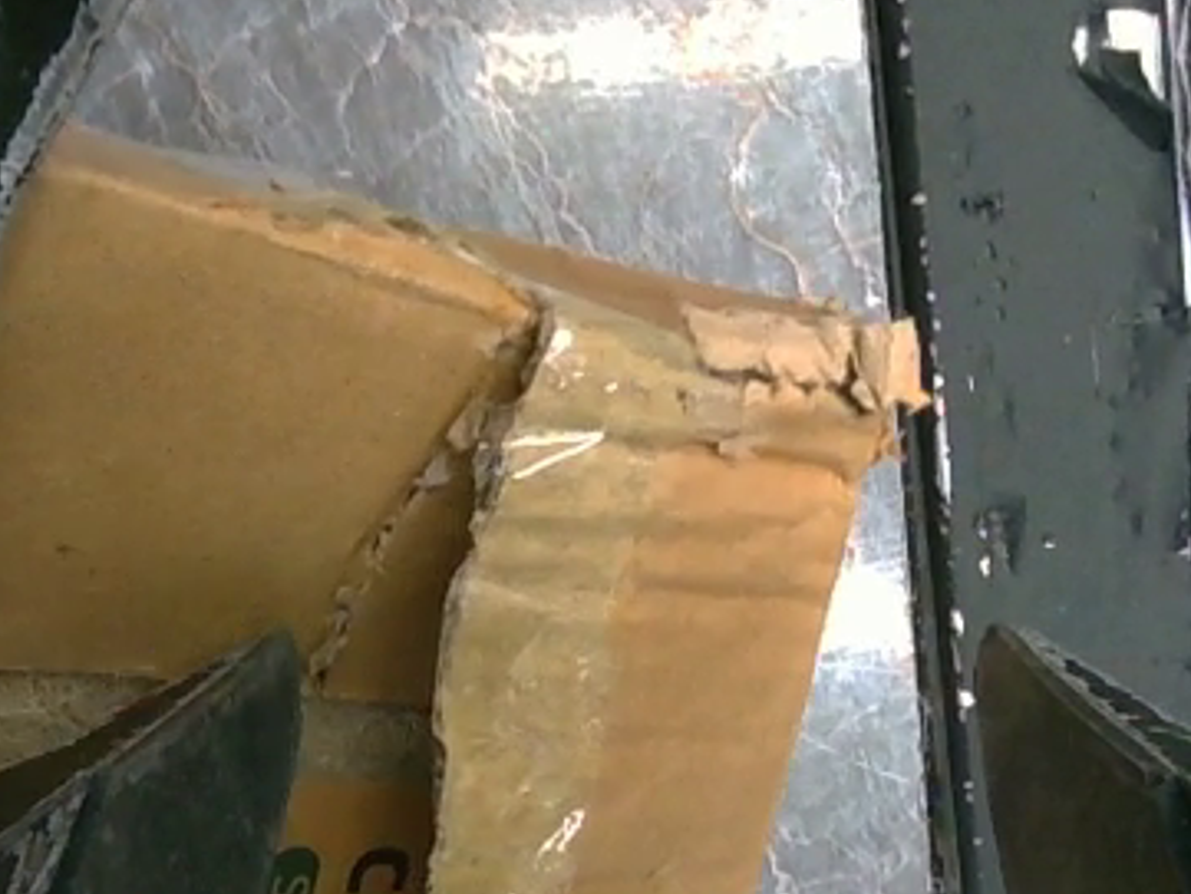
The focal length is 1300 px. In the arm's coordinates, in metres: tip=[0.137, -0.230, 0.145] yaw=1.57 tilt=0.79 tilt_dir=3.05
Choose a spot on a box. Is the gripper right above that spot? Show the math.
Box: at (532, 486)
Going straight down, the gripper lands at: (634, 661)
Offset right in the picture ≈ -0.011 m
Offset up in the picture ≈ 0.021 m
Picture right, in the arm's axes = (cos(yaw), sin(yaw)) = (cos(1.57), sin(1.57)) = (0.001, 1.000)
Picture up, in the arm's axes = (-sin(yaw), cos(yaw)) = (-1.000, 0.001)
Move = offset right * picture right + offset up * picture up = -0.011 * (0.001, 1.000) + 0.021 * (-1.000, 0.001) = (-0.021, -0.011) m
Target = tip + move = (0.137, -0.230) + (-0.021, -0.011) = (0.116, -0.241) m
Length of the move = sqrt((-0.021)^2 + (-0.011)^2) = 0.024 m
Lined up (within 0.02 m)? 0.024 >= 0.02, so no
